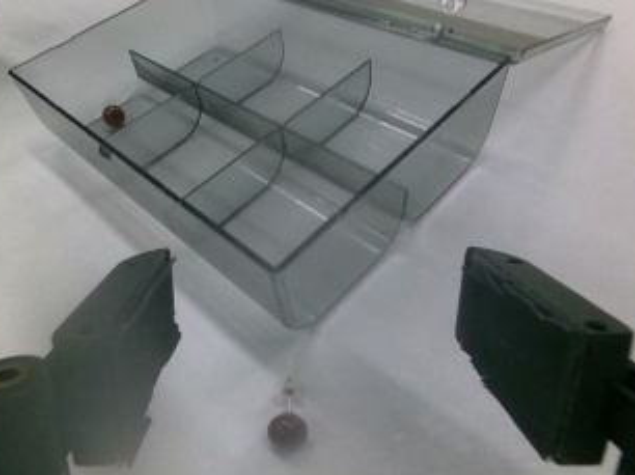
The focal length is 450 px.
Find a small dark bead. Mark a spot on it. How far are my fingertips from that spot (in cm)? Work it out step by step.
Where the fingertips would meet: pixel (311, 274), depth ≈ 11.2 cm
Small dark bead: pixel (287, 430), depth ≈ 12.6 cm
Forward = object depth - fingertip depth = 12.6 - 11.2 = 1.4 cm
Right of the fingertips ≈ -0.5 cm
Down from the fingertips ≈ 4.5 cm
Straight-line distance = √(forward² + right² + down²) = √(1.4² + (-0.5)² + 4.5²) = 4.7 cm
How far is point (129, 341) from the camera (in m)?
0.070
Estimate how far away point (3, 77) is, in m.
0.303
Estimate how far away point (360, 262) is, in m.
0.156
